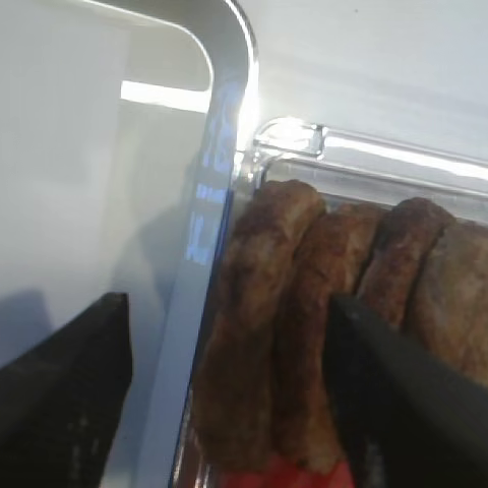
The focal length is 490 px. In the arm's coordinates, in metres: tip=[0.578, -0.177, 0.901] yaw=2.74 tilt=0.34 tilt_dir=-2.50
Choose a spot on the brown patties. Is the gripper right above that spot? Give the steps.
Brown patties: at (310, 306)
Spot straight below the gripper: (229, 330)
Error right in the image ≈ 0.025 m
Error up in the image ≈ 0.003 m
Image right, in the arm's axes = (cos(yaw), sin(yaw)) = (cos(2.74), sin(2.74)) = (-0.920, 0.391)
Image up, in the arm's axes = (-sin(yaw), cos(yaw)) = (-0.391, -0.920)
Move = error right × image right + error up × image up = 0.025 × (-0.920, 0.391) + 0.003 × (-0.391, -0.920) = (-0.024, 0.007) m
Target = tip + move = (0.578, -0.177) + (-0.024, 0.007) = (0.554, -0.170) m
Length of the move = √((-0.024)² + 0.007²) = 0.025 m
Lined up (within 0.02 m)? 0.025 ≥ 0.02, so no
